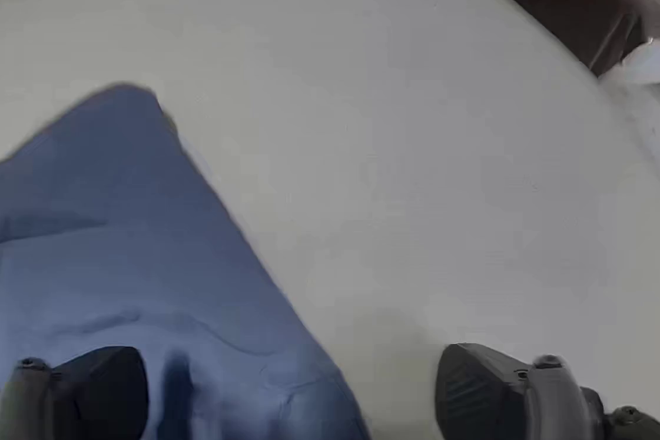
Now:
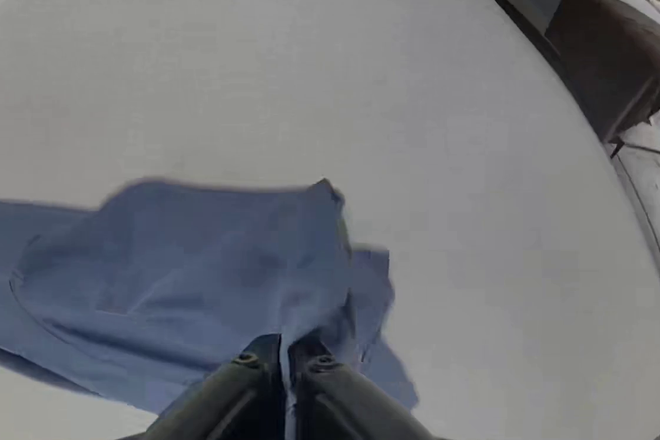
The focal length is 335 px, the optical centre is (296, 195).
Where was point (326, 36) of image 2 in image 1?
[221, 172]
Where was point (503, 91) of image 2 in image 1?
[584, 199]
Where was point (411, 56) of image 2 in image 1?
[423, 179]
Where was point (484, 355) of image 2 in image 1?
out of view
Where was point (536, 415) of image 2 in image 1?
out of view
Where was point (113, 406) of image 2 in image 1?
out of view
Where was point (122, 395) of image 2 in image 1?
out of view
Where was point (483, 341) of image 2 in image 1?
out of view
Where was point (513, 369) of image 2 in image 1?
out of view
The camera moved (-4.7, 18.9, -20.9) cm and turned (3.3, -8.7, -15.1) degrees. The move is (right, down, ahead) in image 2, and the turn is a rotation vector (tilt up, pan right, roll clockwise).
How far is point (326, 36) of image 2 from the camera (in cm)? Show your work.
Same point in image 1: (221, 172)
Lens distortion: too large to triangulate
Depth: about 38.5 cm
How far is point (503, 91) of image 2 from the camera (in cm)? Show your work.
Same point in image 1: (584, 199)
Lens distortion: too large to triangulate
Depth: about 34.4 cm
